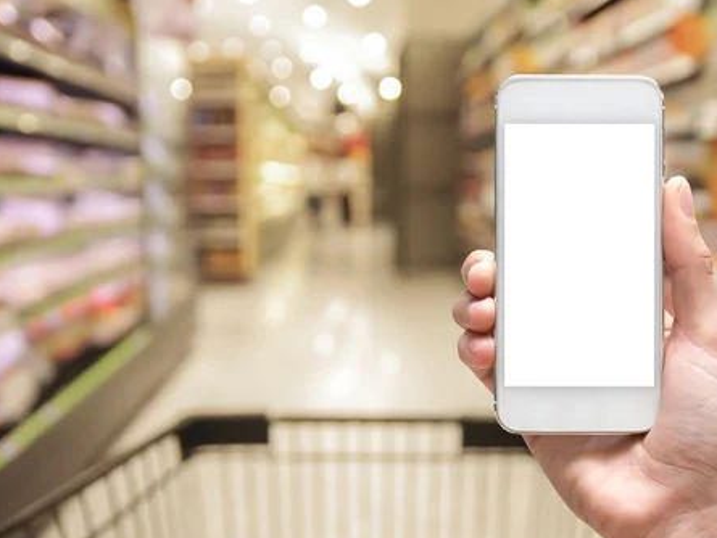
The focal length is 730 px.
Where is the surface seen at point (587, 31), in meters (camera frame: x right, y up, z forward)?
(1.29, 1.34, 4.12)

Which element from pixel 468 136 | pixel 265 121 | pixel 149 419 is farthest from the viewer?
pixel 265 121

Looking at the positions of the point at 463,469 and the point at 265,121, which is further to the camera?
the point at 265,121

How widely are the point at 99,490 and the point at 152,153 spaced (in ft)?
6.74

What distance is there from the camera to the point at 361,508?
2.14 metres

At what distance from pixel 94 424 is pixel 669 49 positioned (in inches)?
103

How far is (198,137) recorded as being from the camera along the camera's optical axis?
762cm

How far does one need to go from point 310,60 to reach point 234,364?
1307cm

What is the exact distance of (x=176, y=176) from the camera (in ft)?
14.3

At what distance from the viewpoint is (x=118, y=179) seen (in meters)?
3.54

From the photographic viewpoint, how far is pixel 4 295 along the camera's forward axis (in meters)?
2.31

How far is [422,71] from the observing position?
7.96 m

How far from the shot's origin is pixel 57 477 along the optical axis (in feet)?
7.32

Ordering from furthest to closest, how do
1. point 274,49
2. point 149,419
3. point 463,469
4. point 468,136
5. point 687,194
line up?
1. point 274,49
2. point 468,136
3. point 149,419
4. point 463,469
5. point 687,194

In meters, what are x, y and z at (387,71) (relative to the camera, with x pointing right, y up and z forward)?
(0.72, 4.90, 18.29)

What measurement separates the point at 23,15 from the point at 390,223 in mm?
16120

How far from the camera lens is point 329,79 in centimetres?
1952

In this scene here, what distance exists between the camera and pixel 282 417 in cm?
105

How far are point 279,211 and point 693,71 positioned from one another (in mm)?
8541

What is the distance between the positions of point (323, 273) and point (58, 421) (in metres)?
6.14

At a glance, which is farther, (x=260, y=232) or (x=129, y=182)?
(x=260, y=232)

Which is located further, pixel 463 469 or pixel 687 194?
pixel 463 469

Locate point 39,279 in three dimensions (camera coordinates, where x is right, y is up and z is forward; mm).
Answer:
(-1169, -39, 2715)
